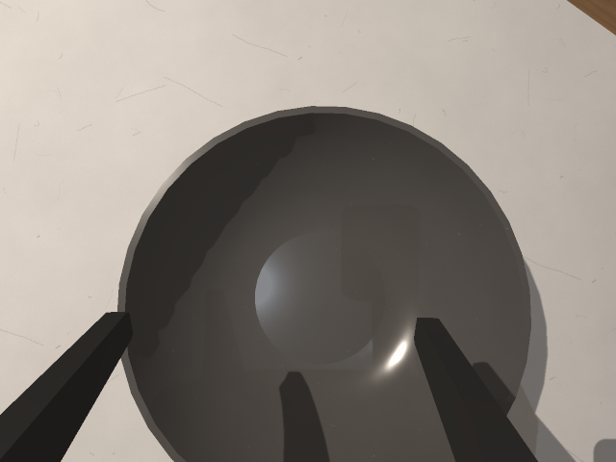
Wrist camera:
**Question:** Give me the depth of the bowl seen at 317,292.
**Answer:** 20.3 centimeters

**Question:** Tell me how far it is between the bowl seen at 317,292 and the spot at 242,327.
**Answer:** 4.3 centimeters

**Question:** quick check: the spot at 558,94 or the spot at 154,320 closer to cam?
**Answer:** The spot at 154,320

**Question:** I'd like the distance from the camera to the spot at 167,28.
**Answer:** 22.1 centimeters

